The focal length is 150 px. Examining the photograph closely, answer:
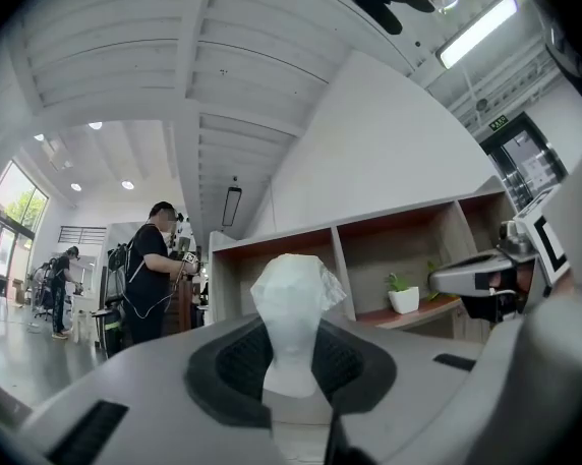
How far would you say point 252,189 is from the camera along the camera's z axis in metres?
2.61

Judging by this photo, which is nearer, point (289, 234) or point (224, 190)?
point (289, 234)

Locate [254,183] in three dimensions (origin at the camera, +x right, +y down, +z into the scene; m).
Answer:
(-0.602, -0.827, 2.483)

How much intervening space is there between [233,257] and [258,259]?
0.08 metres

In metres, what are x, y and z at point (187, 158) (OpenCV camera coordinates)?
(-1.273, -0.942, 1.587)

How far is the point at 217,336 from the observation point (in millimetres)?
64

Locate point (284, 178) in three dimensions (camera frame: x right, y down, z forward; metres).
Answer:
(-0.085, -0.722, 1.991)

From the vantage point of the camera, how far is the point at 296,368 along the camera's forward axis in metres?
0.09

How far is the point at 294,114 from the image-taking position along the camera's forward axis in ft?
4.82

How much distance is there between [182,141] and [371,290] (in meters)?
2.07

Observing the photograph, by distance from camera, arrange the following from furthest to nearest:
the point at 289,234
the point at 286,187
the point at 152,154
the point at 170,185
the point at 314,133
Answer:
1. the point at 170,185
2. the point at 152,154
3. the point at 286,187
4. the point at 314,133
5. the point at 289,234

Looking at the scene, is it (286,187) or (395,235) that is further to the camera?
(286,187)

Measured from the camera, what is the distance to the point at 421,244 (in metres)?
0.36

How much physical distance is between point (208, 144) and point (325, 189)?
157.9 centimetres

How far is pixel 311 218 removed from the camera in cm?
138.8

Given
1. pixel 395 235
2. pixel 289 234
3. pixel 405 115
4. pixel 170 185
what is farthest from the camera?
pixel 170 185

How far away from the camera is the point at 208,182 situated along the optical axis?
225.1 centimetres

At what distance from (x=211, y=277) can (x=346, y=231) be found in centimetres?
34.6

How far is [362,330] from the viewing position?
7.2 centimetres

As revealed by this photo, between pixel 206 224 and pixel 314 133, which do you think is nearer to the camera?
pixel 314 133

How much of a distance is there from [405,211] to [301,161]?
150.3 centimetres

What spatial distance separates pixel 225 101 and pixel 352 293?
1.80 metres

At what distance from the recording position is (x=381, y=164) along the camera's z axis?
0.79 metres
